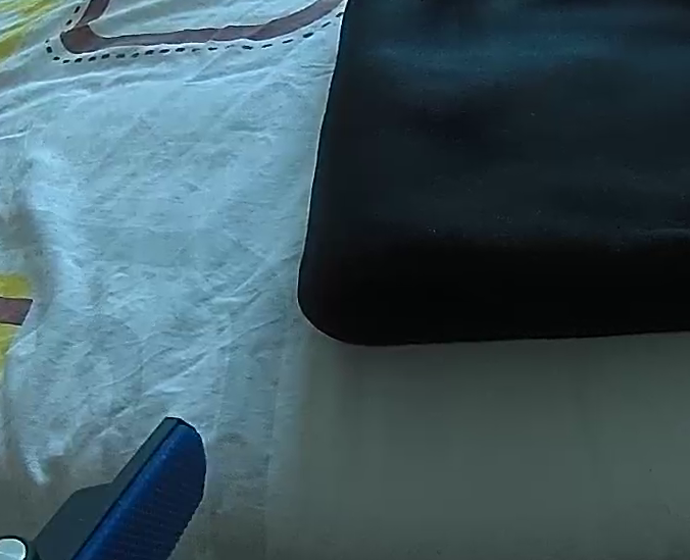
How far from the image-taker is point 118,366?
0.739 feet

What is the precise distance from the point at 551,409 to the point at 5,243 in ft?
0.84

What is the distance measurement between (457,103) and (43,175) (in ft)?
0.72

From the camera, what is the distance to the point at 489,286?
0.19 meters

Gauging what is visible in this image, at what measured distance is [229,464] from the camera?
198 mm

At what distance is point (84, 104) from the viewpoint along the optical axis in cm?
34.3

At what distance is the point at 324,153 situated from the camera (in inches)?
8.89

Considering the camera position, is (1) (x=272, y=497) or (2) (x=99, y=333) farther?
(2) (x=99, y=333)

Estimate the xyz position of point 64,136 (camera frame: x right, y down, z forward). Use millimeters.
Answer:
(-162, -77, 325)

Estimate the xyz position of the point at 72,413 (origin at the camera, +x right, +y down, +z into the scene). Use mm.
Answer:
(-103, 50, 216)

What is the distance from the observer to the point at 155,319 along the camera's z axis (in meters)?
0.24

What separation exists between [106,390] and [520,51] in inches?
8.47

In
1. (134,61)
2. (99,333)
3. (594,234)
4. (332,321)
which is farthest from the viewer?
(134,61)

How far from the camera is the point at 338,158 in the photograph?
0.717 feet

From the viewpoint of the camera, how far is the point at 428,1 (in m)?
0.28

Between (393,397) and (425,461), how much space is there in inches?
0.99

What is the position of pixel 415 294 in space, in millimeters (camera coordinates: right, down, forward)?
(22, 4, 197)

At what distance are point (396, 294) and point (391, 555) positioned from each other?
0.08 meters

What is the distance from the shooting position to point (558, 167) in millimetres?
201

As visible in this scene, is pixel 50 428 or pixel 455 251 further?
pixel 50 428

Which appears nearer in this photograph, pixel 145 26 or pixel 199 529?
pixel 199 529

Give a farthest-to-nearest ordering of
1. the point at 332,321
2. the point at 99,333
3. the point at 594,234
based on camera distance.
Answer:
the point at 99,333
the point at 332,321
the point at 594,234

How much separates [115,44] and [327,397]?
1.003 feet
